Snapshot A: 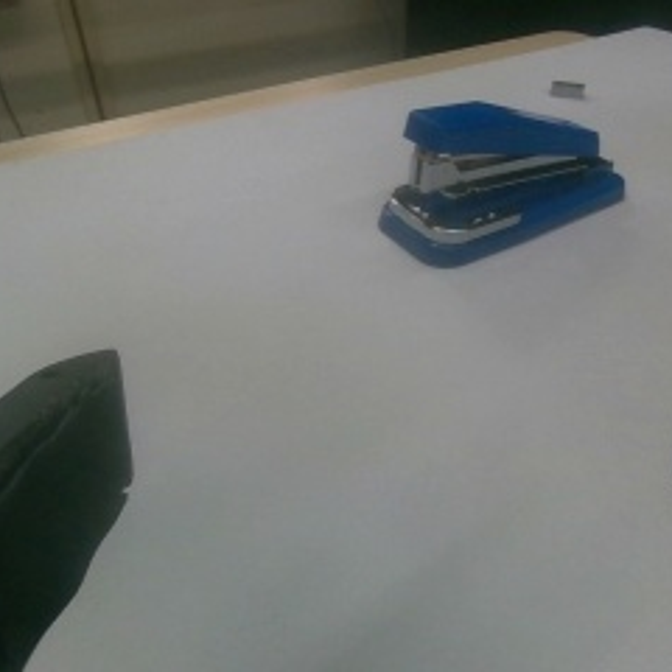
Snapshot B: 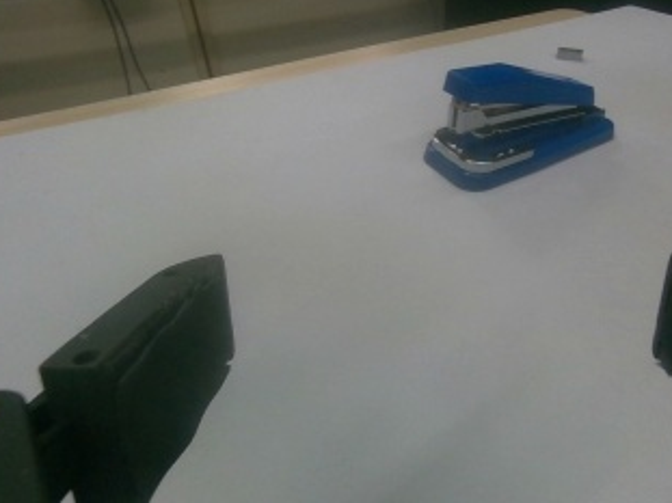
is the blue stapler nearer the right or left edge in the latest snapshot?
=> right
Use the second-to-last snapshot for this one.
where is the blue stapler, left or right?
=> right
